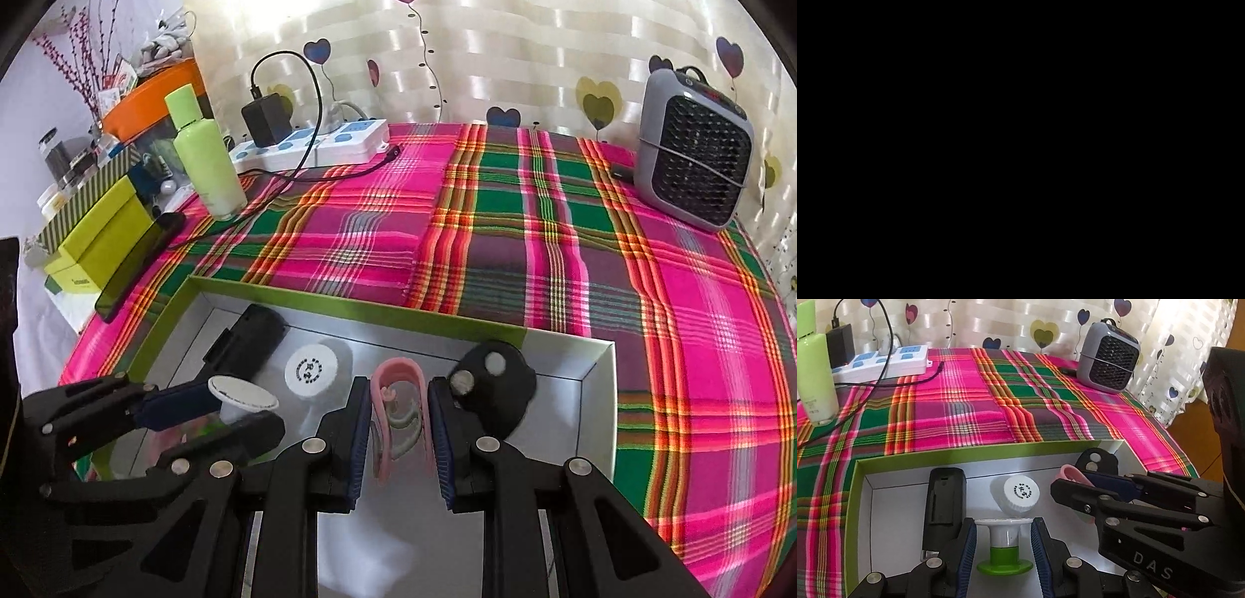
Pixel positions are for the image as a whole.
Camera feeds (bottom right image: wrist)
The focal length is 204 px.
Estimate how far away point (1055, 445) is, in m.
0.159
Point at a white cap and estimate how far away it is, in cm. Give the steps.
Position in the image: (1022, 493)
Opposite edges: (1003, 493), (1040, 493)
Size in pixels = 1040 - 1003 = 37 px
Actual size ≈ 2.6 cm
Distance from the camera = focal length · actual size / size in pixels = 204 · 2.6 / 37 = 14.3 cm
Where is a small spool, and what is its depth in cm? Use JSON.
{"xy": [1005, 547], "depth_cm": 10.4}
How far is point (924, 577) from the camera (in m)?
0.067
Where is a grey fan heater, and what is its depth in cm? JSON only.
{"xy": [1107, 358], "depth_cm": 27.9}
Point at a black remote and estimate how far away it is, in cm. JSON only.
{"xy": [945, 502], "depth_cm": 12.3}
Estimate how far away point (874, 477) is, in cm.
12.8
